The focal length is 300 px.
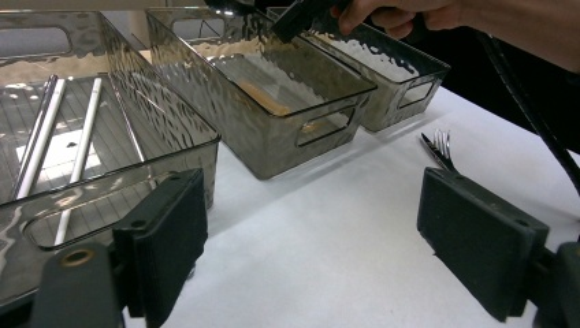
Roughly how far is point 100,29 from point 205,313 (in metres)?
0.332

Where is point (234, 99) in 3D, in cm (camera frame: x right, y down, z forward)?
(-5.1, -6.1, 27.5)

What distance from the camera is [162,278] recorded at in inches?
2.77

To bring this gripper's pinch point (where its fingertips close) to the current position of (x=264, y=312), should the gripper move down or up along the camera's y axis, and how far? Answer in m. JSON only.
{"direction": "down", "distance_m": 0.095}

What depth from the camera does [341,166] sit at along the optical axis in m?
0.337

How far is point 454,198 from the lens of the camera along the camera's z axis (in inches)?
3.14

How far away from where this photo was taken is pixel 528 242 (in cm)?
6.1

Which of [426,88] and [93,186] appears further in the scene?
[426,88]

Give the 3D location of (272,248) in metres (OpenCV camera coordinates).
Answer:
(-0.014, 0.068, 0.242)

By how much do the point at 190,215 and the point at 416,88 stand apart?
0.382m

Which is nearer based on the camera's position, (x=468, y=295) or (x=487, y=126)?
(x=468, y=295)

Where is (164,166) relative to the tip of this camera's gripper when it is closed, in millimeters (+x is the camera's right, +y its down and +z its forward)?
(-89, -6, 75)

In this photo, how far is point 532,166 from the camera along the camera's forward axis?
0.423m

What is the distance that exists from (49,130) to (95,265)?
29.5 centimetres

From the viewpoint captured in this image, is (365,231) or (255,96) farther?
(255,96)

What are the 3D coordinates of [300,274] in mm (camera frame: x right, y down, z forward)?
(8, 85, 230)

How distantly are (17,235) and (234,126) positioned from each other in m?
0.181

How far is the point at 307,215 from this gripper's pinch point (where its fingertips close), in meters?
0.166

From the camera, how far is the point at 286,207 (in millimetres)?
276

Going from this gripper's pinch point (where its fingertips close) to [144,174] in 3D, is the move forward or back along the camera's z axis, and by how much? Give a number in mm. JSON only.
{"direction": "forward", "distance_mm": 68}

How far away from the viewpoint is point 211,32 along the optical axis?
0.442m

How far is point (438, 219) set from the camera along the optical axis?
0.086m

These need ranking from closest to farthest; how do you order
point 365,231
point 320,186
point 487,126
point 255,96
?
point 365,231 < point 320,186 < point 255,96 < point 487,126

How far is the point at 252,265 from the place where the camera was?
8.93 inches

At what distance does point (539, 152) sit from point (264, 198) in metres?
0.455

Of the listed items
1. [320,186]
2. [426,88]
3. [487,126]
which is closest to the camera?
[320,186]
